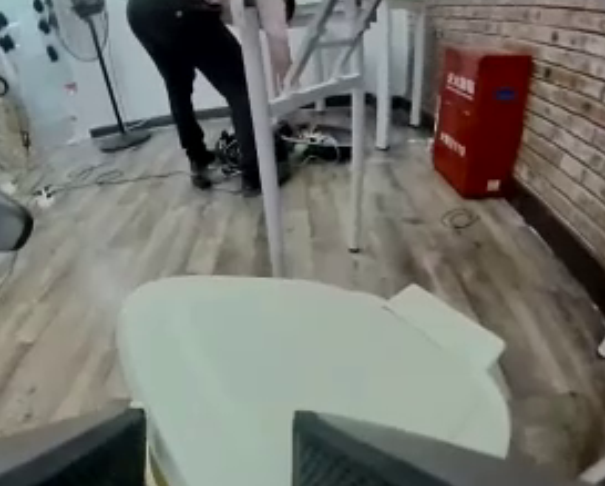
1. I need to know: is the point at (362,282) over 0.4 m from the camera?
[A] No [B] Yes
B
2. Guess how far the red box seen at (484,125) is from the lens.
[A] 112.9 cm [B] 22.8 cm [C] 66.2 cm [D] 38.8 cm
A
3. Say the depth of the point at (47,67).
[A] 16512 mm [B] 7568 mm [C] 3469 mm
C
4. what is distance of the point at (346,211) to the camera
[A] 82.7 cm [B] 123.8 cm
B
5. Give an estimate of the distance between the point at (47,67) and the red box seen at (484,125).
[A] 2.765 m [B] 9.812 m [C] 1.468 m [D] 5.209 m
D
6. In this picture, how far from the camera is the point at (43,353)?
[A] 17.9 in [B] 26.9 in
B
